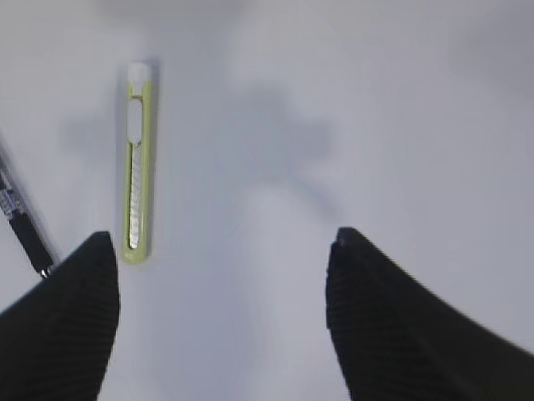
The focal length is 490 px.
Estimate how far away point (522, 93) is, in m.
0.288
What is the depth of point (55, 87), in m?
0.328
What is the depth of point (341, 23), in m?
0.307
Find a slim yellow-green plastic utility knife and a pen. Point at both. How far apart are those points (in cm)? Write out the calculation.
Slim yellow-green plastic utility knife: pixel (138, 176), depth ≈ 30.7 cm
Pen: pixel (11, 204), depth ≈ 31.0 cm
Difference across the image ≈ 8.1 cm
Depth difference = 31.0 - 30.7 = 0.3 cm
Total distance = sqrt(difference across the image^2 + depth difference^2) = sqrt(8.1^2 + 0.3^2) = 8.1 cm
